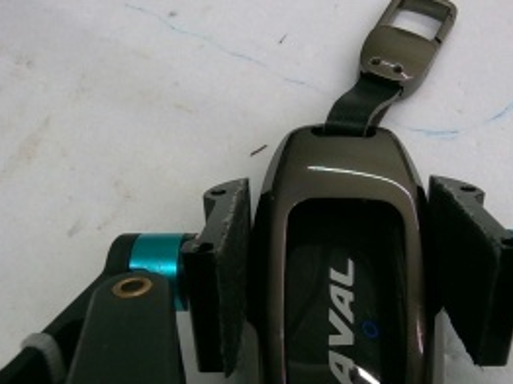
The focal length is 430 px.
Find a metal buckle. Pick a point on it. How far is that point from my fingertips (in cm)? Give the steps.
Where the fingertips would meet: at (338, 267), depth ≈ 11.2 cm
Metal buckle: at (398, 53), depth ≈ 12.4 cm
Ahead = object depth - fingertip depth = 12.4 - 11.2 = 1.2 cm
Right of the fingertips ≈ 1.9 cm
Down from the fingertips ≈ -6.2 cm
Total distance = √(ahead² + right² + down²) = √(1.2² + 1.9² + (-6.2)²) = 6.6 cm
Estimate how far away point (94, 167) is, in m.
0.115
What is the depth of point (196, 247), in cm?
7.0
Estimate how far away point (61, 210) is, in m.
0.110
